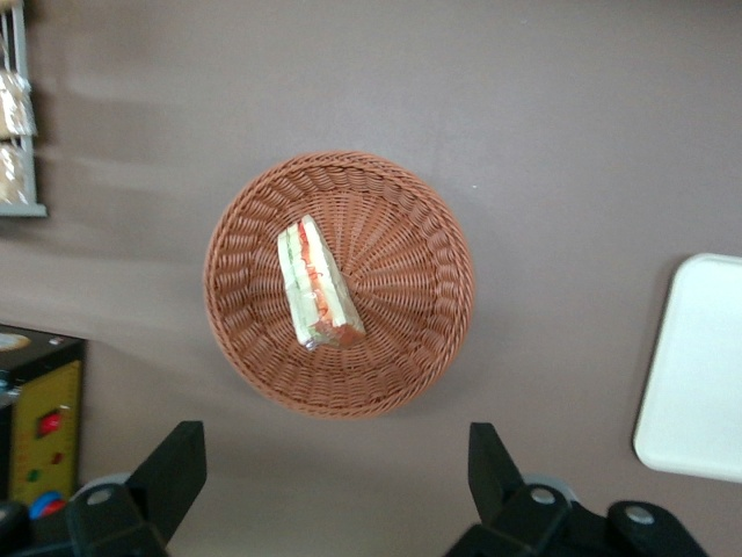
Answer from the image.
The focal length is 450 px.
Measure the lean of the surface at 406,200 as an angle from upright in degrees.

26 deg.

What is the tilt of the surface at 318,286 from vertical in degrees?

53 deg.

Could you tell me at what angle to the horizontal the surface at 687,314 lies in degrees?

0 deg.

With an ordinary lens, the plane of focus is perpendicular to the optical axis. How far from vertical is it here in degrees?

82 deg.

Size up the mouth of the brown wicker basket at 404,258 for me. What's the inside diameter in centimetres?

27.5 cm.

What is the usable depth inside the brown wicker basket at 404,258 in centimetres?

4.4 cm.

